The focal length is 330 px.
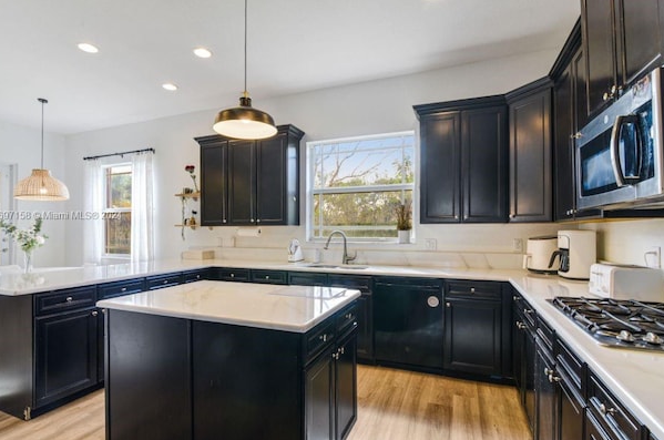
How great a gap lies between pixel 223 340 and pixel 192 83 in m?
3.27

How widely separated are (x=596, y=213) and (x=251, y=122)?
200 cm

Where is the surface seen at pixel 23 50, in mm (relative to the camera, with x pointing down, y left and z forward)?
(-1575, 2859, 3030)

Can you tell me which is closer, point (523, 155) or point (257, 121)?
point (257, 121)

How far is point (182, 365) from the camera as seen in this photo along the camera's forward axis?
1658 mm

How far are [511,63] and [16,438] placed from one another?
4.87 m

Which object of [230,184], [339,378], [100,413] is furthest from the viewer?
[230,184]

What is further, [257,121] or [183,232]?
[183,232]

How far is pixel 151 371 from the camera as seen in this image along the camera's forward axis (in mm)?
1727

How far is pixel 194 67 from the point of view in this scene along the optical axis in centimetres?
337

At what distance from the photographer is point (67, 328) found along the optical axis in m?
2.45

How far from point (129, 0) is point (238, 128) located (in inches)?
51.8

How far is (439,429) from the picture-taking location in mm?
2155

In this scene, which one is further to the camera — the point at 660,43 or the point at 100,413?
the point at 100,413

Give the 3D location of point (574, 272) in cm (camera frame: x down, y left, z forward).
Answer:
(38, -176, 238)

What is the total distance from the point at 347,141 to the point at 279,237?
1484 mm

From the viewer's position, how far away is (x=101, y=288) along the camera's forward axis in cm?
267

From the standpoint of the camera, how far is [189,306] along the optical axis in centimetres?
173

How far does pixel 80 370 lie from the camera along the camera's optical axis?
2.54 m

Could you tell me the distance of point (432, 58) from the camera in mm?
3204

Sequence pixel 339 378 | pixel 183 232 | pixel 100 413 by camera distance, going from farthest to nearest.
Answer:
pixel 183 232
pixel 100 413
pixel 339 378

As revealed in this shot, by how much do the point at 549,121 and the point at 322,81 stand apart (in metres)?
2.31

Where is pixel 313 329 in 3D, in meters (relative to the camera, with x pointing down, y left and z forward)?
(0.51, 0.09, 1.53)
